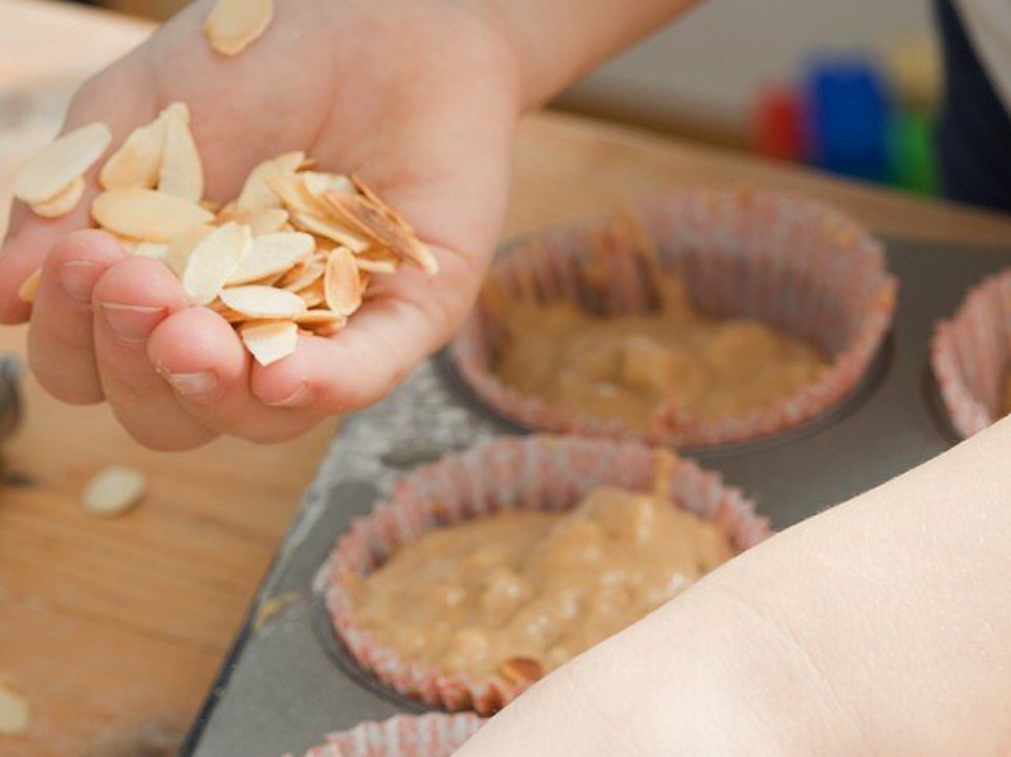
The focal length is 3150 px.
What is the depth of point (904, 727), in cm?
36.0
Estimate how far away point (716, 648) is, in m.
0.358
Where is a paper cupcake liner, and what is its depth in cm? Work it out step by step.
Pixel: (494, 492)
Edges: (327, 611), (680, 458)
Size in the image = √((680 - 327)² + (611 - 458)²) = 385 px
Physical size ≈ 6.7 cm
Distance = focal length × physical size / size in the image = 3150 × 6.7 / 385 = 54.8 cm
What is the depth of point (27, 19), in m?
0.684
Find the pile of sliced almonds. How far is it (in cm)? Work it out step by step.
Pixel: (231, 243)
Edges: (27, 163), (432, 275)
Size in the image = √((432 - 27)² + (275 - 163)²) = 420 px
Physical size ≈ 6.4 cm
Distance = focal length × physical size / size in the image = 3150 × 6.4 / 420 = 48.0 cm
